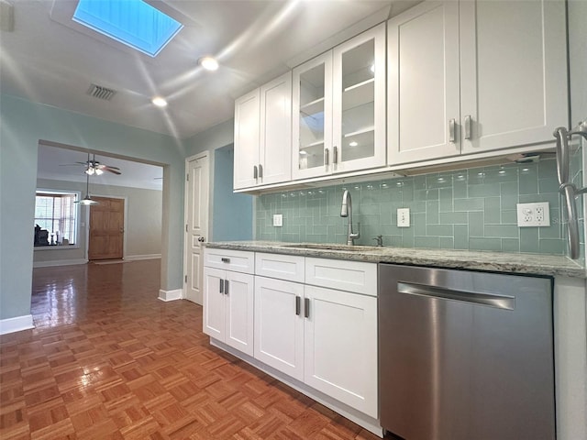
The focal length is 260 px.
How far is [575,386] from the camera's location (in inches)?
32.6

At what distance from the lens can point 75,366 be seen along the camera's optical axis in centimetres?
191

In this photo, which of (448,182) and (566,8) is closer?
(566,8)

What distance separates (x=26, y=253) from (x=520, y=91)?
4232 millimetres

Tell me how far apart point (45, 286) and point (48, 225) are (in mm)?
4144

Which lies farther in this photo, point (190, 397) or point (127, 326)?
point (127, 326)

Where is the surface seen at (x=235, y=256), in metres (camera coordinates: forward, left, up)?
(1.96, 0.44, -0.28)

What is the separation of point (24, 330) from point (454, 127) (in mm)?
4071

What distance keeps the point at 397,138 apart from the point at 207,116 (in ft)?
8.11

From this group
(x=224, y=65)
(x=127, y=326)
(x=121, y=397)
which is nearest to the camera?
(x=121, y=397)

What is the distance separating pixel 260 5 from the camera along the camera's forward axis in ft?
5.00

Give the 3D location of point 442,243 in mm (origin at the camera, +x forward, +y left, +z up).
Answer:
(1556, -902, -142)

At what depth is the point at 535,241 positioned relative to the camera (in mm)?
1287

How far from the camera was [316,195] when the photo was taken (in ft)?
7.29

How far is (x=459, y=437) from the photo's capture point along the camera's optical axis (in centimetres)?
101

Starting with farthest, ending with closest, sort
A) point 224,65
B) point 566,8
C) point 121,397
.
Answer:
point 224,65, point 121,397, point 566,8

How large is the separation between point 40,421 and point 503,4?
312cm

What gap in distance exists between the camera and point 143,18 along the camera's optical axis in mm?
1870

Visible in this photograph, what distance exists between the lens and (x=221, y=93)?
2.57m

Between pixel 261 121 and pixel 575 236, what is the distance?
2.08 meters

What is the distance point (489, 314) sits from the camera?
0.95 meters

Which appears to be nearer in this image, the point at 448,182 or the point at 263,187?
the point at 448,182

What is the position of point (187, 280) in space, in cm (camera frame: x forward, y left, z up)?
(376, 155, -89)
